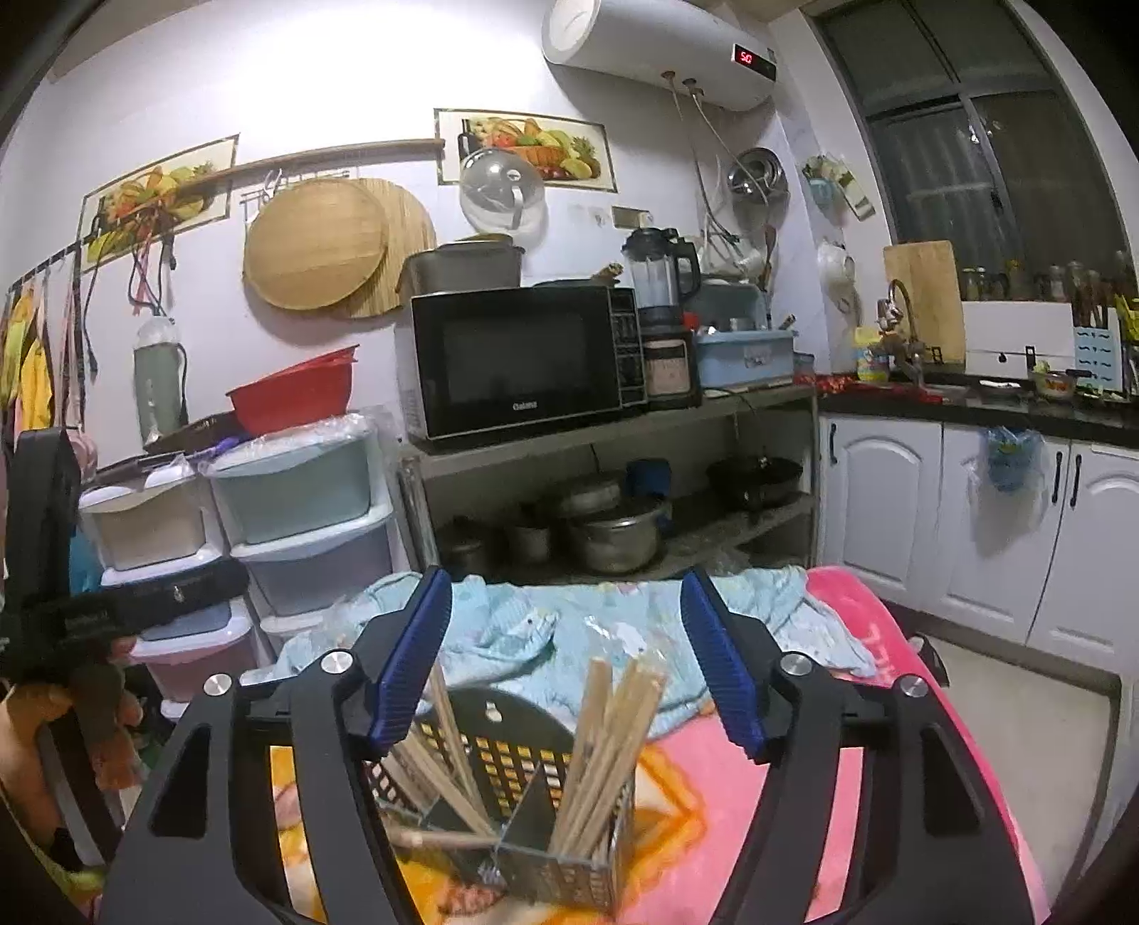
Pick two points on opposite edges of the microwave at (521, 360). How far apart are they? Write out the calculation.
Actual span: about 27.9 cm
Edge pixels: (514, 288), (529, 433)
Apparent span = sqrt((529 - 514)^2 + (433 - 288)^2) = 146 px
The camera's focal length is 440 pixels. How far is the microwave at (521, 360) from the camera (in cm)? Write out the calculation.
Distance from the camera = focal length * actual span / apparent span = 440 * 27.9 / 146 = 84.1 cm
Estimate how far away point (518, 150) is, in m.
1.079
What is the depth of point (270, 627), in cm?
68.0
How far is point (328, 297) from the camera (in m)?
0.885
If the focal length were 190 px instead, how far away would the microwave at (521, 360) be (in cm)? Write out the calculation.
Distance from the camera = focal length * actual span / apparent span = 190 * 27.9 / 146 = 36.3 cm
